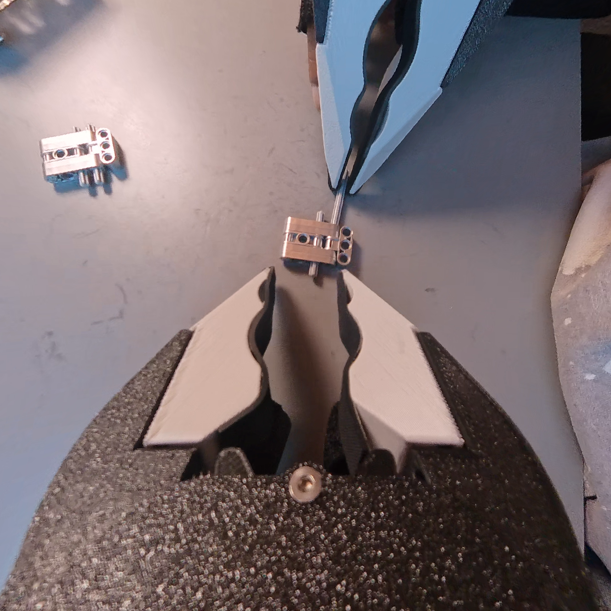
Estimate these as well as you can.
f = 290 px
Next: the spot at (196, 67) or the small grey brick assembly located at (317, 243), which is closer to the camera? small grey brick assembly located at (317, 243)
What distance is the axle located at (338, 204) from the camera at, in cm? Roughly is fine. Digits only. 17
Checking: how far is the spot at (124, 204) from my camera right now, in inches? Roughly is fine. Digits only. 7
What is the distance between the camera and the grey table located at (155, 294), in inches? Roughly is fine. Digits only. 6
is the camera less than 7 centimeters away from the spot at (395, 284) No
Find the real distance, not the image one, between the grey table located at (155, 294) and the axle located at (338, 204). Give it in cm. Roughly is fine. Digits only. 11
